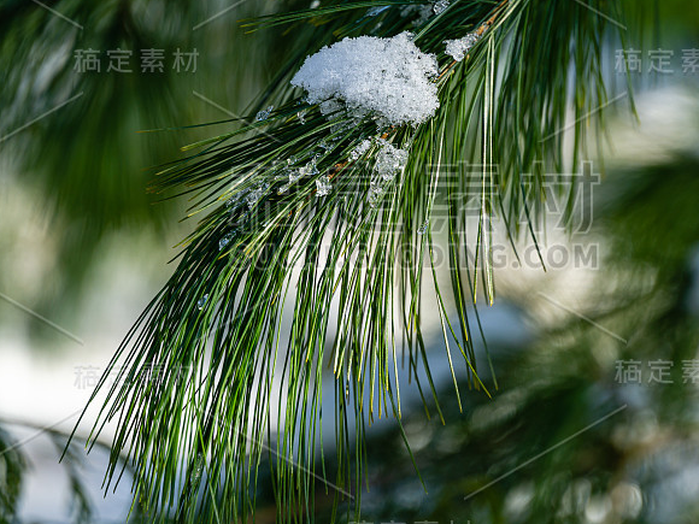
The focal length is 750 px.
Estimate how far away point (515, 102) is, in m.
0.332
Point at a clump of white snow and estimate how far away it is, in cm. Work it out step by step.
Pixel: (373, 80)
Edge pixels: (297, 72), (435, 87)
Size in pixels = √((435 - 297)² + (87 - 72)²) = 139 px
True size ≈ 5.0 cm
Depth = focal length · true size / size in pixels = 750 · 5.0 / 139 = 27.0 cm
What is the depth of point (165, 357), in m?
0.254
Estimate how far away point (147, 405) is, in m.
0.258
